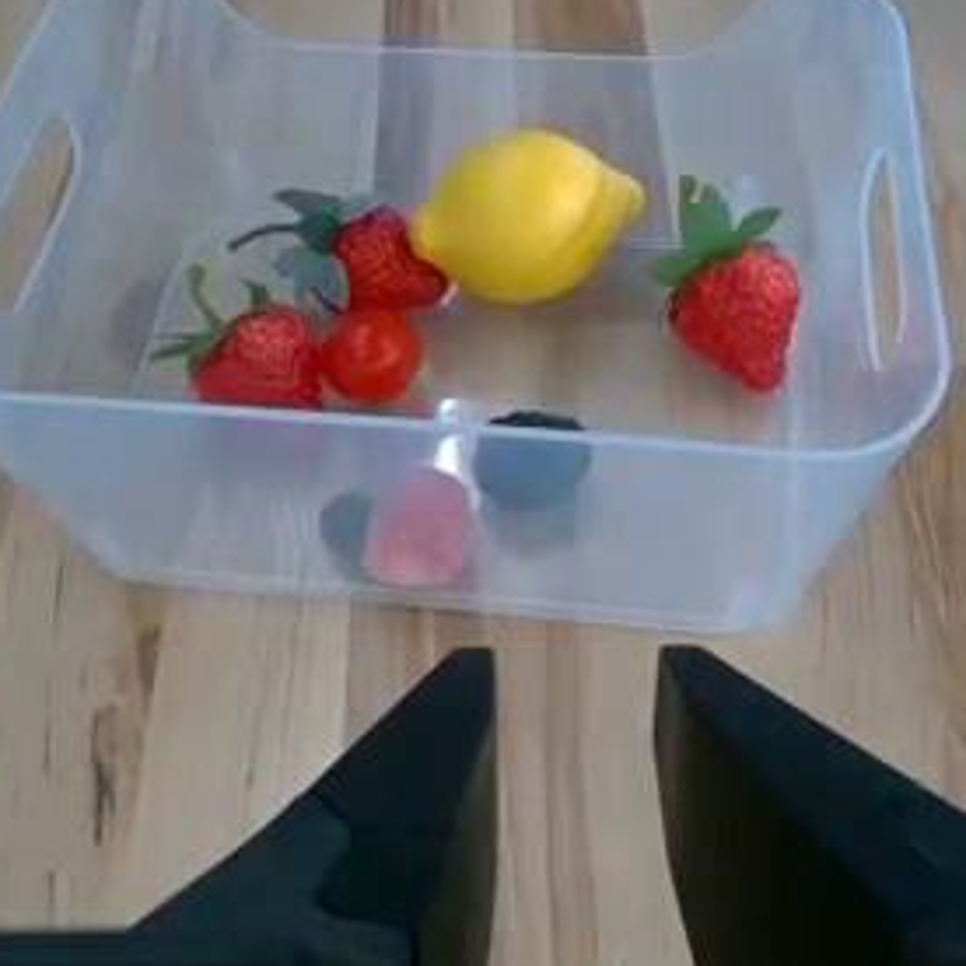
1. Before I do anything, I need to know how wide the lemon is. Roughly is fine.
about 4 cm
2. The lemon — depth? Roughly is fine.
about 28 cm
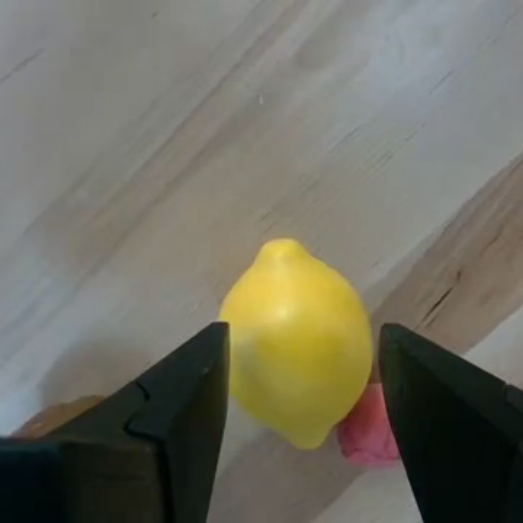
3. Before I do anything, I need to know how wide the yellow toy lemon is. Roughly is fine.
about 5 cm
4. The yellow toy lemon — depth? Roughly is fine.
about 12 cm
